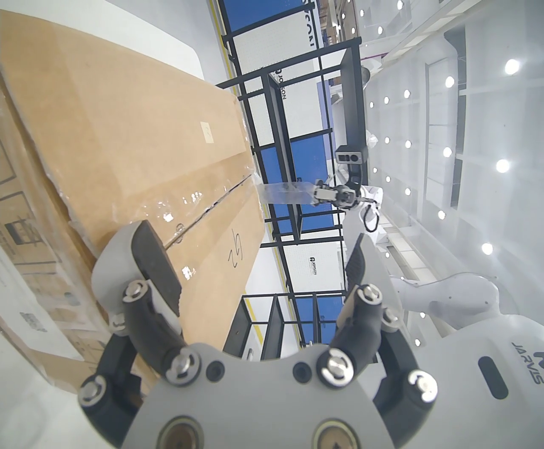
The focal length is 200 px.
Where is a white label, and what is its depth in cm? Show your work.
Position in the image: (205, 125)
Edge pixels: (204, 122), (210, 143)
Apparent span = sqrt((210 - 204)**2 + (143 - 122)**2) = 22 px
True span ~ 2.1 cm
Distance = focal length * true span / apparent span = 200 * 2.1 / 22 = 19.1 cm
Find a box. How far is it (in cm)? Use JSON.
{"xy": [110, 137], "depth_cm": 10.0}
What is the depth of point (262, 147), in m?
2.929
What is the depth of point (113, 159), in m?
0.100
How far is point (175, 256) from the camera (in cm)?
14.1
